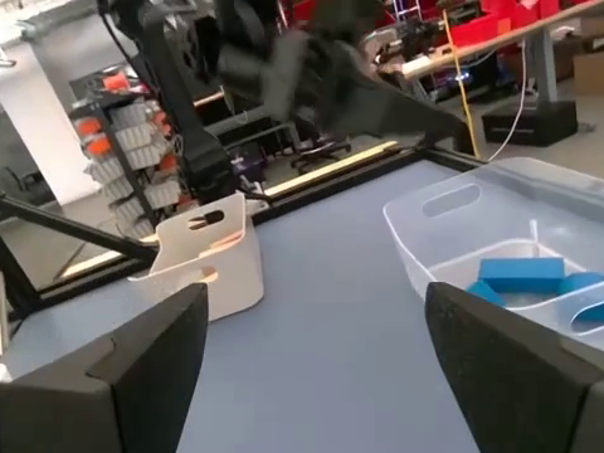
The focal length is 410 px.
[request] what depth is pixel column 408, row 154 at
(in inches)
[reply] It's roughly 27.5 in from the lens.
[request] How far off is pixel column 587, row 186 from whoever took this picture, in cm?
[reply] Around 36.1 cm.
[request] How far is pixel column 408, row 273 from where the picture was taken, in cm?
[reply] Pixel column 408, row 273 sits about 38.9 cm away.
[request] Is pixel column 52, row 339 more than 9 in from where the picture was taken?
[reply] Yep.
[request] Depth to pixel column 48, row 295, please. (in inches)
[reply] Its depth is about 25.7 in.
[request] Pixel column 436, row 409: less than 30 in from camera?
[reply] Yep.
